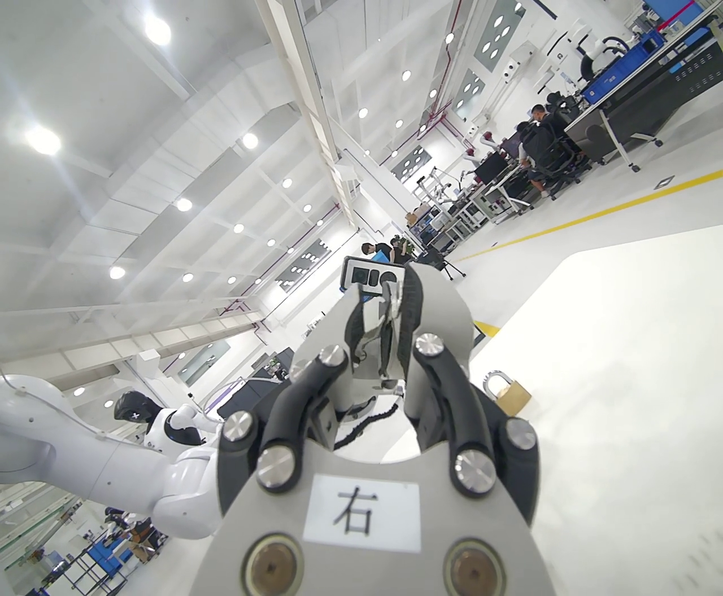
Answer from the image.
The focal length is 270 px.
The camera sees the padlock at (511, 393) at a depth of 0.4 metres.
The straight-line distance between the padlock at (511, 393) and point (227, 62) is 3.4 metres.
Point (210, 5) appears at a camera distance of 1.9 metres.
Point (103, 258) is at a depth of 2.9 metres.
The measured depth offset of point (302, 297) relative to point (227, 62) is 4.1 metres.
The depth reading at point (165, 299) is 4.5 metres.
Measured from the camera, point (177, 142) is 2.5 metres away.
